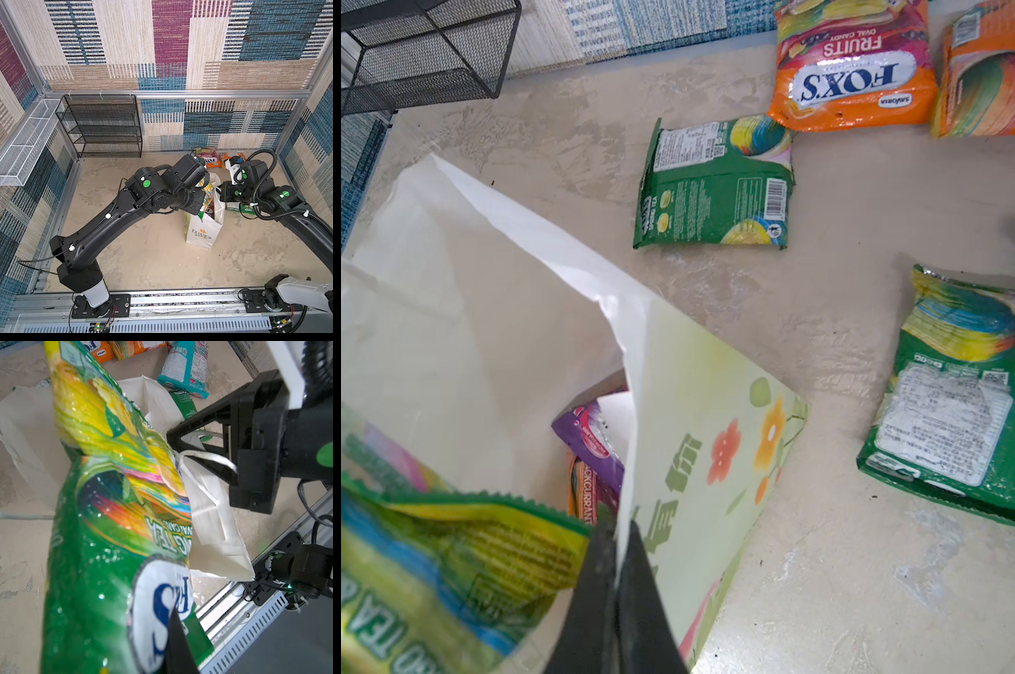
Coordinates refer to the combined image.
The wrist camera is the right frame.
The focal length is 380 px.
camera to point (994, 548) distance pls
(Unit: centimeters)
28.8 centimeters
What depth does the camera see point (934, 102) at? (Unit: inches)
13.9 inches
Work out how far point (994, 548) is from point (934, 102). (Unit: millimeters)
318 millimeters
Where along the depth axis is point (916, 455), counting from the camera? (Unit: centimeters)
28.3 centimeters
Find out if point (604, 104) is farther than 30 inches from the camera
no
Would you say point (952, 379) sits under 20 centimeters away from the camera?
no
